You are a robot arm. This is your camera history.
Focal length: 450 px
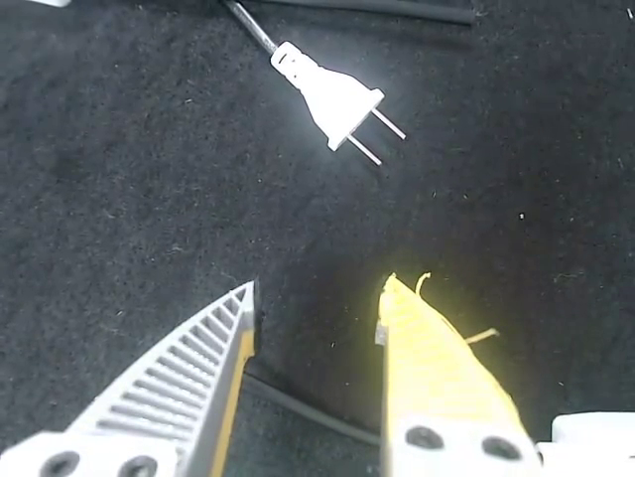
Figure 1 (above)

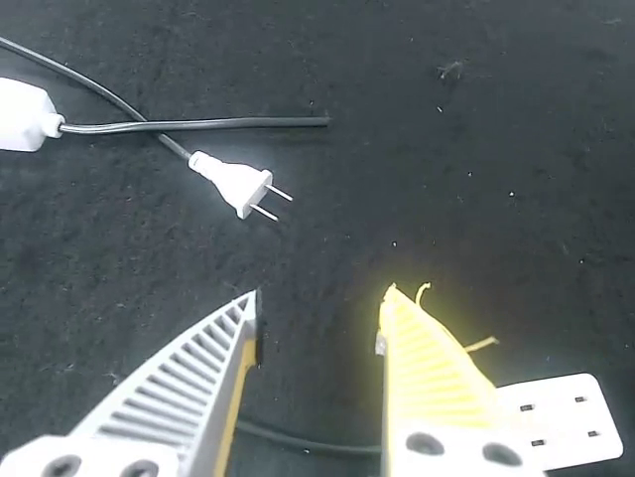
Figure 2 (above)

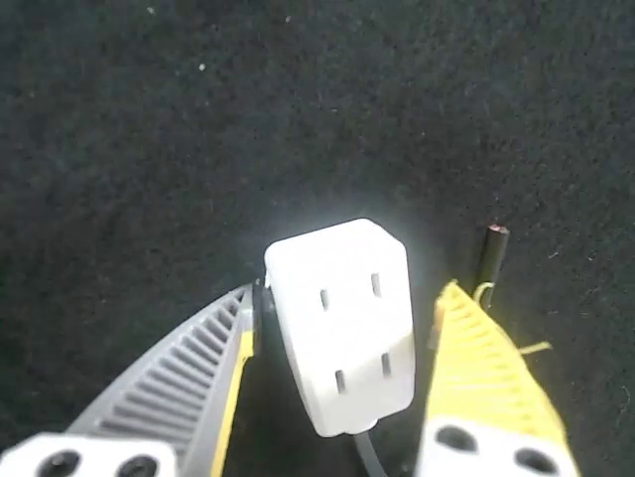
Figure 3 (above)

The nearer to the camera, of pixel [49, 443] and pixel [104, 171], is pixel [49, 443].
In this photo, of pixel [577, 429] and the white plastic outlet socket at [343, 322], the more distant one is pixel [577, 429].
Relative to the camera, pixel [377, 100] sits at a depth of 107 mm.
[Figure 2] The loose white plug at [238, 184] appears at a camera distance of 227 mm.
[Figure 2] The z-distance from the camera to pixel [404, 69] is 283 mm.
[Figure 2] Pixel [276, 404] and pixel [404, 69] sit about 211 mm from each other.
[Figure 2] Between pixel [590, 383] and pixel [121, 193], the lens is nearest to pixel [590, 383].
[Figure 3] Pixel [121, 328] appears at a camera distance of 107 mm.
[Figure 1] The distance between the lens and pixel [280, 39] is 175 mm.
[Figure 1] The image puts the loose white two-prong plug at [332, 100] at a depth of 168 mm.
